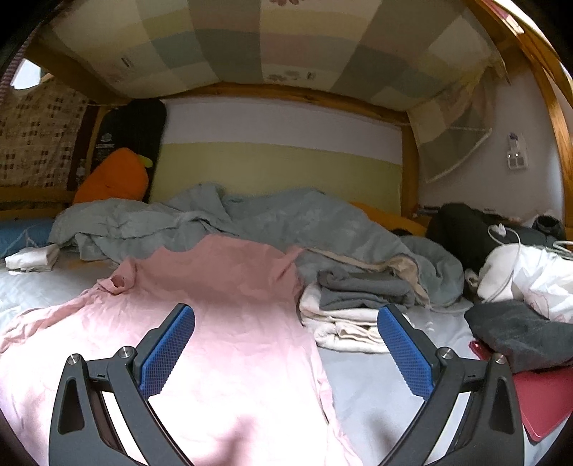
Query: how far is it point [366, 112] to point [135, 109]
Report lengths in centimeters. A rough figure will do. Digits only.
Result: 138
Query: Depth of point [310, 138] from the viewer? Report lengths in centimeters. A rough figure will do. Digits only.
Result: 112
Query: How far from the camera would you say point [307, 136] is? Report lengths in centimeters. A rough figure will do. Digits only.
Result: 111
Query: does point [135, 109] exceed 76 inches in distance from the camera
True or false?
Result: False.
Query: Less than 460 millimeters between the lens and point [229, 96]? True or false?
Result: False.
